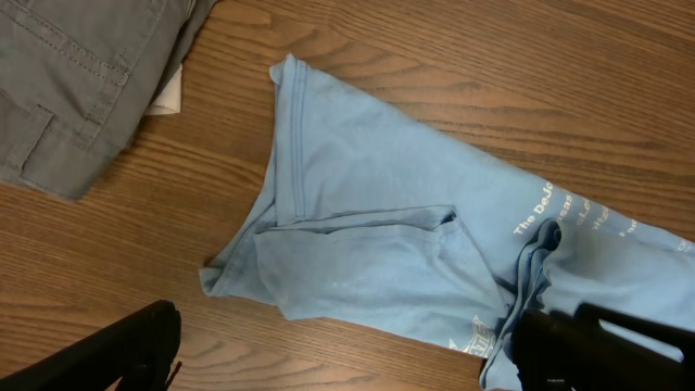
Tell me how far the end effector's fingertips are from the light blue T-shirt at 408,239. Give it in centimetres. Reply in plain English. The light blue T-shirt sits 21.5 centimetres from the gripper's fingertips.
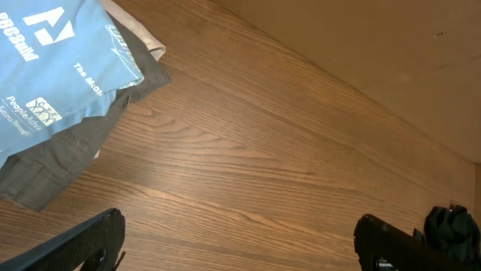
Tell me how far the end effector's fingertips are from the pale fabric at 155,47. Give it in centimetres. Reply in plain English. The pale fabric at 155,47 sits 36.7 centimetres from the gripper's fingertips.
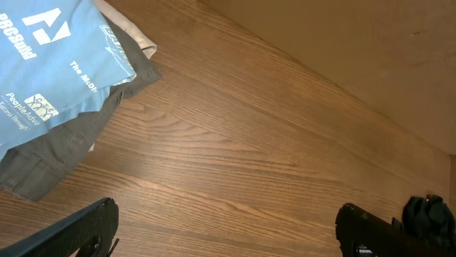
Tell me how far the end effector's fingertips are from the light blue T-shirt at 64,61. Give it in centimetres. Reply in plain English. The light blue T-shirt at 64,61 sits 30.5 centimetres from the gripper's fingertips.
